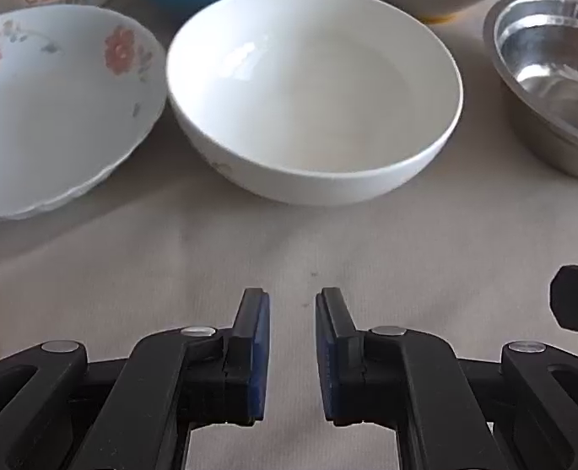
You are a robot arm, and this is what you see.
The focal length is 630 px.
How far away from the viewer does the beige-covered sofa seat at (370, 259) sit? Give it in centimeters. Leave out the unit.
33.4
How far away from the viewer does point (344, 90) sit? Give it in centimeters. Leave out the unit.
39.0
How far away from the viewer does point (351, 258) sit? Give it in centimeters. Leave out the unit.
33.3
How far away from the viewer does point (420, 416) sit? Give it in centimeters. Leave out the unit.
7.9
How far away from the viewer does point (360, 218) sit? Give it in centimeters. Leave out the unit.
34.8
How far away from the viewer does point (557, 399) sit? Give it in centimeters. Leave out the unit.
8.0
